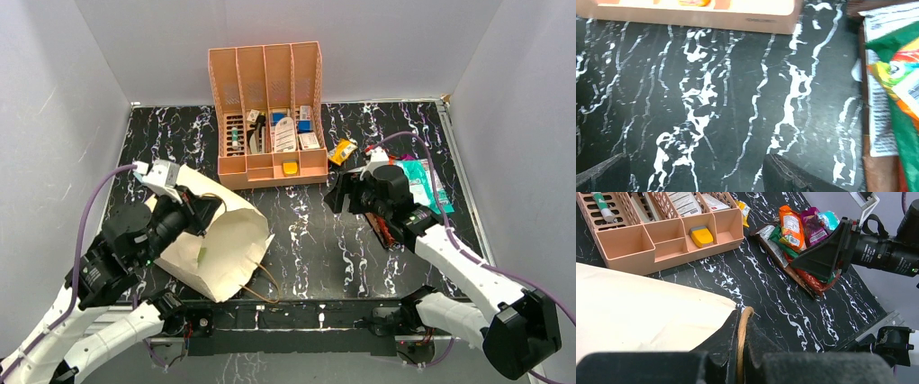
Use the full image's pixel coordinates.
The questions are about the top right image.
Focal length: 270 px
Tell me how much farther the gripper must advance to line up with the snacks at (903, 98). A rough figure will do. In the gripper's forward direction, the gap from the tips to the snacks at (903, 98) measures 4cm.
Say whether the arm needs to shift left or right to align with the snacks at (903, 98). The snacks at (903, 98) is positioned to the gripper's right.
